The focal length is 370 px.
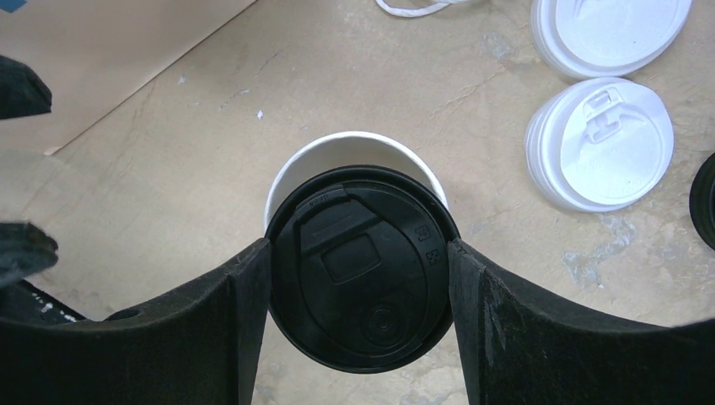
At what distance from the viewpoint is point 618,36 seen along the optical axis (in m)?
0.228

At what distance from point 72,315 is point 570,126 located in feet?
1.400

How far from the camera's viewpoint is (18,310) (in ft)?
1.072

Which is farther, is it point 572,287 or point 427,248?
point 572,287

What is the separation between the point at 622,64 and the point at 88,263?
0.438m

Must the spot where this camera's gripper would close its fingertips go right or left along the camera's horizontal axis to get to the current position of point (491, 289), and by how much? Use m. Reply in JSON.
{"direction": "right", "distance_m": 0.035}

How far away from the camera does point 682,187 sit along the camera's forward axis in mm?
254

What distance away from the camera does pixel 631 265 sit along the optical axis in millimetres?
263

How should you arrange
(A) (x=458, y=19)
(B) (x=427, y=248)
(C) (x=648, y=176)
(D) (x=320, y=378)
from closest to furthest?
(B) (x=427, y=248)
(C) (x=648, y=176)
(A) (x=458, y=19)
(D) (x=320, y=378)

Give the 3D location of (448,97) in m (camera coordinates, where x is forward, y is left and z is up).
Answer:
(0.268, -0.061, 0.081)

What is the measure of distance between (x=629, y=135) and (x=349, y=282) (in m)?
0.213

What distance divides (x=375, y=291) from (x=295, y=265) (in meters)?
0.034

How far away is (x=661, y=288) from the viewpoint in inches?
10.31

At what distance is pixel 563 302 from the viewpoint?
8.5 centimetres

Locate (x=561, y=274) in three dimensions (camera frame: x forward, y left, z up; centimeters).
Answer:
(26.9, -14.6, -4.9)

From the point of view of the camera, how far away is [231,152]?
0.292 m

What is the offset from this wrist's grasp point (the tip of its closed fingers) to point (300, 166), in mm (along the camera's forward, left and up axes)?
(26, 29, 35)

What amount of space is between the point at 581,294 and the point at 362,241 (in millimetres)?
210

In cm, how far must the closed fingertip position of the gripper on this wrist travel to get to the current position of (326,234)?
1.5

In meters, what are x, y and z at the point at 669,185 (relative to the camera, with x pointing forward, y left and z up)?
(0.255, -0.215, 0.016)

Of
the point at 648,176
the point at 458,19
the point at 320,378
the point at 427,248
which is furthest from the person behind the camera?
the point at 320,378

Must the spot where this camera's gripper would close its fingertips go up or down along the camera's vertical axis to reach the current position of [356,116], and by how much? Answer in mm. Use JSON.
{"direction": "up", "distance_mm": 85}

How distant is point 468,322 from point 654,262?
0.228 metres

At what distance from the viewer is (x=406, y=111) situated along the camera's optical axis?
0.273m

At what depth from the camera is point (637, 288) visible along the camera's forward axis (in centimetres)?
26.4

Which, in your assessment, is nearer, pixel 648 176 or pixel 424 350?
pixel 424 350

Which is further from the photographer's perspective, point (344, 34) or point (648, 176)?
point (344, 34)
